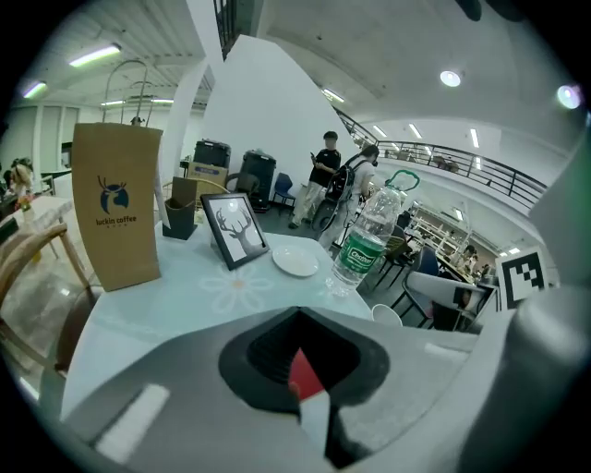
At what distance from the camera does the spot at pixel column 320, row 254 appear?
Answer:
~524 mm
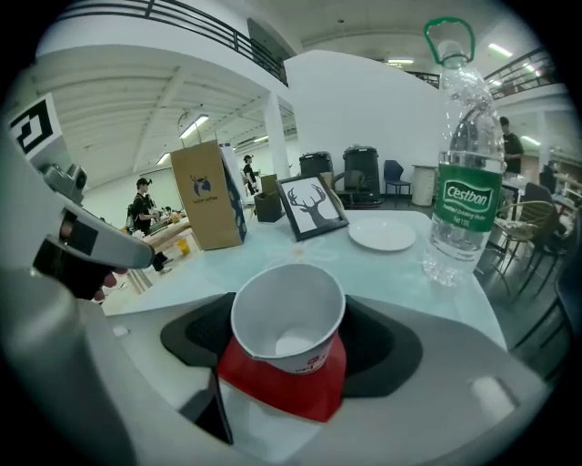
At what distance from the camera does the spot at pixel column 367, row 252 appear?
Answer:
~242 mm
